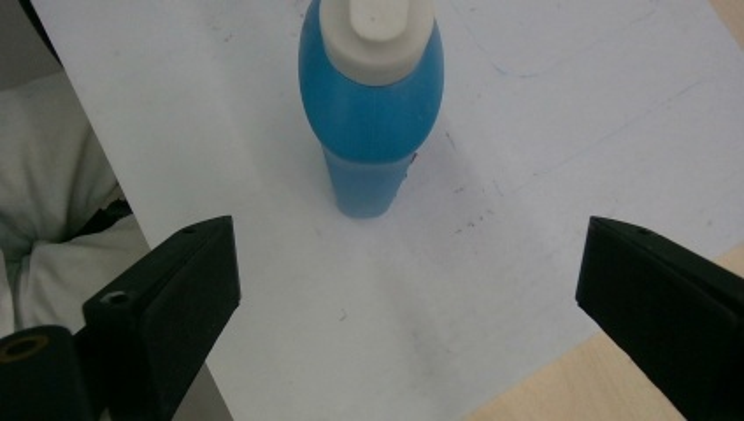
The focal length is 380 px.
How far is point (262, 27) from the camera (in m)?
0.30
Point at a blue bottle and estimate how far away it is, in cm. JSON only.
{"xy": [371, 42], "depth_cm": 10.4}
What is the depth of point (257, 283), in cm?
27.7
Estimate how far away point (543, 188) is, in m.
0.30
